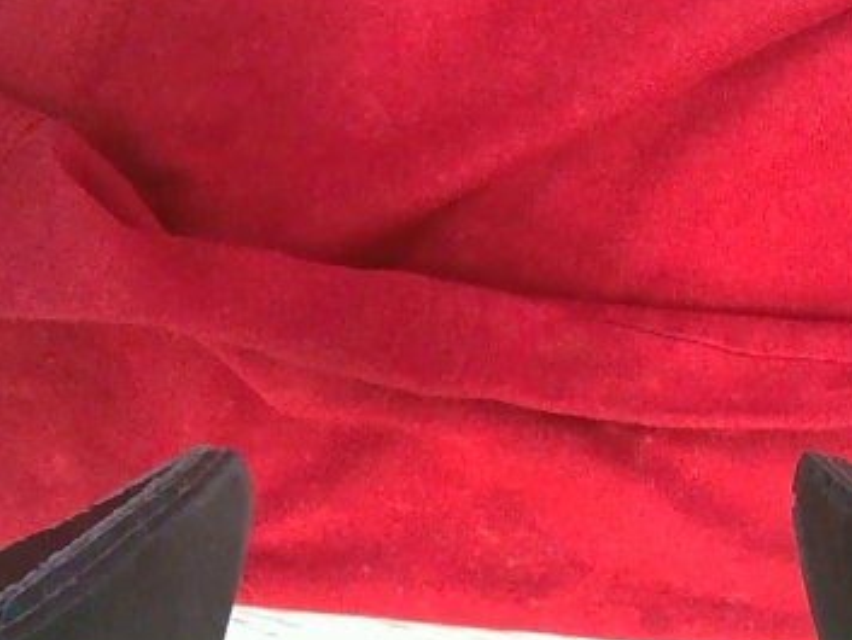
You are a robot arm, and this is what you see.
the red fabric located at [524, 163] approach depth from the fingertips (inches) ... 4.4
